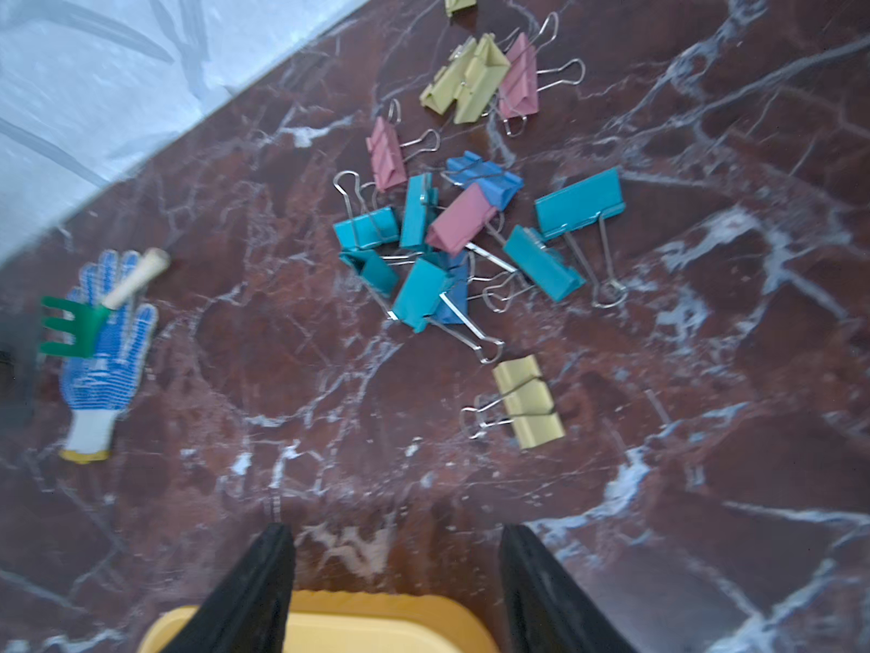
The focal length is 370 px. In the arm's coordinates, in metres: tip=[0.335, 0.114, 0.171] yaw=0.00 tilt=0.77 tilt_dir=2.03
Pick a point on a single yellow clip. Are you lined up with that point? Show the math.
Single yellow clip: at (527, 401)
Going straight down, the gripper lands at: (494, 463)
Gap right in the picture ~ 0.024 m
Gap up in the picture ~ 0.037 m
Picture right, in the arm's axes = (cos(yaw), sin(yaw)) = (cos(0.00), sin(0.00)) = (1.000, 0.000)
Picture up, in the arm's axes = (-sin(yaw), cos(yaw)) = (0.000, 1.000)
Move = gap right * picture right + gap up * picture up = 0.024 * (1.000, 0.000) + 0.037 * (0.000, 1.000) = (0.024, 0.037) m
Goal = tip + move = (0.335, 0.114) + (0.024, 0.037) = (0.359, 0.151) m
Length of the move = sqrt(0.024**2 + 0.037**2) = 0.044 m
Lined up (within 0.02 m)? 0.044 >= 0.02, so no
